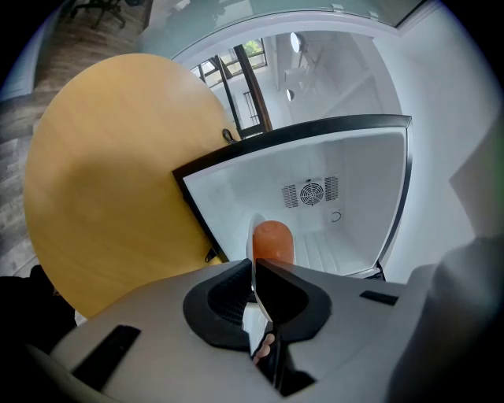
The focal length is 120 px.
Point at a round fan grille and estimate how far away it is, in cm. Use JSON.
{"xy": [309, 192], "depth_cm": 38.8}
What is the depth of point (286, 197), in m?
0.414
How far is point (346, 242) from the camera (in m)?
0.348
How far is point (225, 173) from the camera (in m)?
0.356
